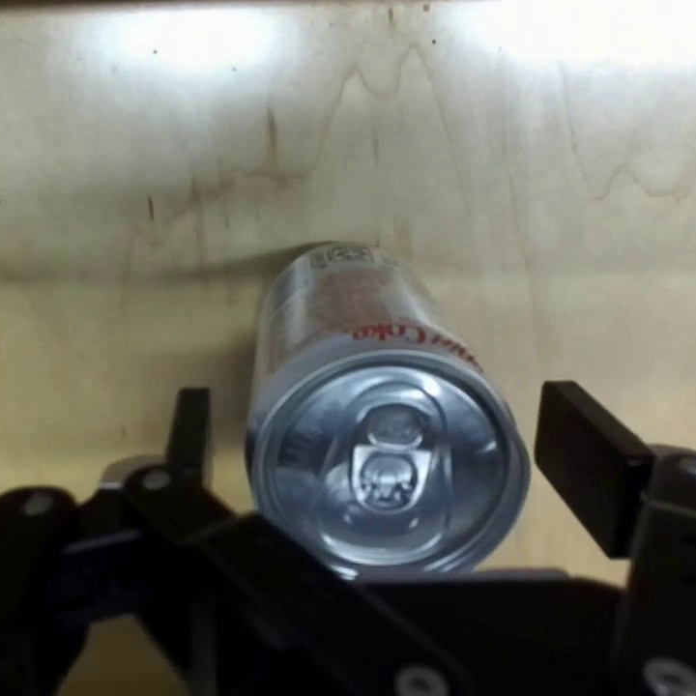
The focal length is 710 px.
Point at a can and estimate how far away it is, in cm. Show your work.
Pixel: (387, 450)
Edges: (256, 504), (470, 352)
Size in pixels = sqrt((470 - 256)^2 + (504 - 352)^2) = 262 px
Real size: about 5.3 cm
Depth = focal length * real size / size in pixels = 710 * 5.3 / 262 = 14.4 cm
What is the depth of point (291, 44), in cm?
21.1
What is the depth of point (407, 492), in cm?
14.2
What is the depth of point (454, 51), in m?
0.210
